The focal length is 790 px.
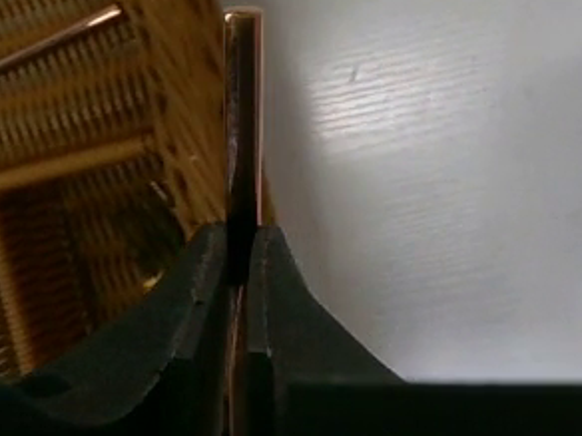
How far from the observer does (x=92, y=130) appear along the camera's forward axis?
0.347 m

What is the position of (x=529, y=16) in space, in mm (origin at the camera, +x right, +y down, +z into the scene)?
(86, -73, 279)

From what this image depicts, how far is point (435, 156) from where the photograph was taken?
0.995 feet

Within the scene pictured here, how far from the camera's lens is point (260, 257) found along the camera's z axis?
0.122 meters

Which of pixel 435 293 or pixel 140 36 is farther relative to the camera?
pixel 435 293

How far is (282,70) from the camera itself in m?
0.315

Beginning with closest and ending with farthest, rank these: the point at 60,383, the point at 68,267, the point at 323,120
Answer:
the point at 60,383 → the point at 323,120 → the point at 68,267

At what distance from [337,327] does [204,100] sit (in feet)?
0.672

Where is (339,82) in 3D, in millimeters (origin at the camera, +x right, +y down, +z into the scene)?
(19, -54, 308)

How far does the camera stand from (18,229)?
0.324m

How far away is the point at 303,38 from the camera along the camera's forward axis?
30.9cm

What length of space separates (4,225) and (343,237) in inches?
5.44

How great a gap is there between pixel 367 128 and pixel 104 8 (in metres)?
0.123

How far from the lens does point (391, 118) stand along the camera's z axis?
30.5cm

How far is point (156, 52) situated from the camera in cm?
26.5

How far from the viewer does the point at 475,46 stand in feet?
0.944

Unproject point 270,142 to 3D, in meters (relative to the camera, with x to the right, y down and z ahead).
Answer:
(-0.009, -0.032, 0.325)

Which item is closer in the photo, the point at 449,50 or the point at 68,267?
the point at 449,50

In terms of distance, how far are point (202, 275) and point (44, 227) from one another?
0.806ft

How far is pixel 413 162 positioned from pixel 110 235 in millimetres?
139

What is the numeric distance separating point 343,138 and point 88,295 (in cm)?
13.8

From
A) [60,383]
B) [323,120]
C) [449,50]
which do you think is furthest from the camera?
[323,120]

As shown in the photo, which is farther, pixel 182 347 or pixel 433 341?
pixel 433 341
